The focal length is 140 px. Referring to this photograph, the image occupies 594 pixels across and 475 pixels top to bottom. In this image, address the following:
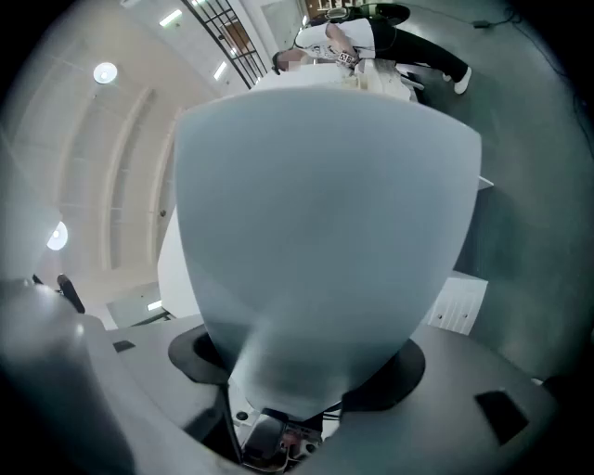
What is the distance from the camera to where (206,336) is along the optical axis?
2.39 inches

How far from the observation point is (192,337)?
5.3 centimetres

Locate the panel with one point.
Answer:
[326,231]
